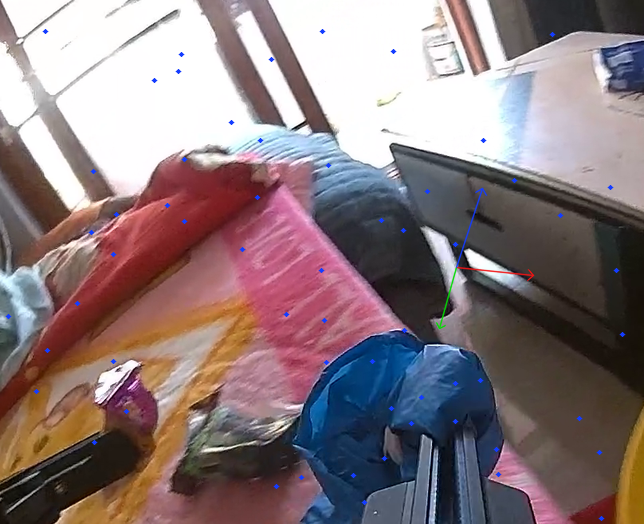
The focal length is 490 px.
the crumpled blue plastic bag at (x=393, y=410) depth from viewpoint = 12.8 cm
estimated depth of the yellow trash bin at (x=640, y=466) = 19.4 cm
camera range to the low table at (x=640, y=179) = 51.2 cm
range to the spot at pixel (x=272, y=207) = 56.4 cm
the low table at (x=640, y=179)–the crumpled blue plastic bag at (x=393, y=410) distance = 55.3 cm
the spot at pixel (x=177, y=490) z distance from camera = 27.0 cm
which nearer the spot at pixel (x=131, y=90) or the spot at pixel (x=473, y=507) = The spot at pixel (x=473, y=507)
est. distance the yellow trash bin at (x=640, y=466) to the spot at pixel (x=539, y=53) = 117.4 cm
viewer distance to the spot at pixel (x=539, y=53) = 109.6 cm
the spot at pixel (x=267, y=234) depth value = 50.9 cm
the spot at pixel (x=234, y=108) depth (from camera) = 171.2 cm
